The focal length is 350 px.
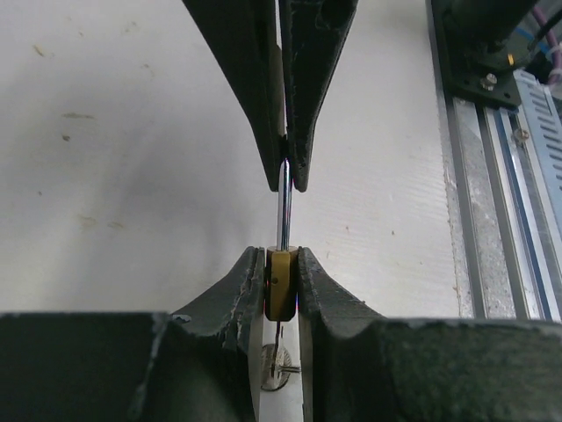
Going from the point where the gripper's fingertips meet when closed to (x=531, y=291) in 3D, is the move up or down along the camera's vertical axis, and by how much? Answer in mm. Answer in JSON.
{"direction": "down", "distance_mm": 30}

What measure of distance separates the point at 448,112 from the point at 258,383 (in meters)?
0.260

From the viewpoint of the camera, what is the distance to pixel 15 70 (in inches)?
7.76

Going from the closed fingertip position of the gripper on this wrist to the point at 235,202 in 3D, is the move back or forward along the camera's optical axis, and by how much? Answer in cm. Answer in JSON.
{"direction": "forward", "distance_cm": 4.0}

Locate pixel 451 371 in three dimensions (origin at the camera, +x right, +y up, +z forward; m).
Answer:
(0.015, -0.014, 0.031)

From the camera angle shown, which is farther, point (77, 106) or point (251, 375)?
point (77, 106)

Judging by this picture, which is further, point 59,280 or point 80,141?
point 80,141

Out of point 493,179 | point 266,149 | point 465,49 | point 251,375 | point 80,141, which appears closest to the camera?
point 251,375

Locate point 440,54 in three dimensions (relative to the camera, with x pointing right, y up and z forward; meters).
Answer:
(0.144, 0.145, 0.309)

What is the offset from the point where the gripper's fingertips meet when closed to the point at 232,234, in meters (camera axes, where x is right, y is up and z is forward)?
(-0.026, 0.008, 0.031)

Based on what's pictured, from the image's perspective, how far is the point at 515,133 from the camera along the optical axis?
11.22 inches

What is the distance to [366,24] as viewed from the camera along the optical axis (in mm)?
306

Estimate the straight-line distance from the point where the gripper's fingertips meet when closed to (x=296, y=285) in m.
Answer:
0.023

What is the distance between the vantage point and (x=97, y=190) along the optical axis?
0.573ft

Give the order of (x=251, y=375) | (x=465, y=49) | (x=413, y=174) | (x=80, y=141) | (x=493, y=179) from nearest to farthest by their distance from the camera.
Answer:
1. (x=251, y=375)
2. (x=80, y=141)
3. (x=413, y=174)
4. (x=493, y=179)
5. (x=465, y=49)

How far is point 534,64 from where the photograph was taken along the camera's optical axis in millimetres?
354

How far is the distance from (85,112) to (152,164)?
0.051 metres

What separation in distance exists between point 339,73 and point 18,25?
0.706ft

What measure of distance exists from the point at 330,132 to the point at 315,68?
138mm

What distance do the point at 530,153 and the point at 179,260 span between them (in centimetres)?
28.5

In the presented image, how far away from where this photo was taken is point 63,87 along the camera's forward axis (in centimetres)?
20.0

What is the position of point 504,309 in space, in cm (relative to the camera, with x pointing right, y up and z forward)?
(13.2, -5.6, 20.2)

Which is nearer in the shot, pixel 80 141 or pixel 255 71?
pixel 255 71

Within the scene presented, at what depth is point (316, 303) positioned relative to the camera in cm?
8.6

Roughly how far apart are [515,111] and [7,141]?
1.226 feet

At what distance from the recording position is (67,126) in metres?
0.188

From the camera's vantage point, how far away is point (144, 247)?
0.546 ft
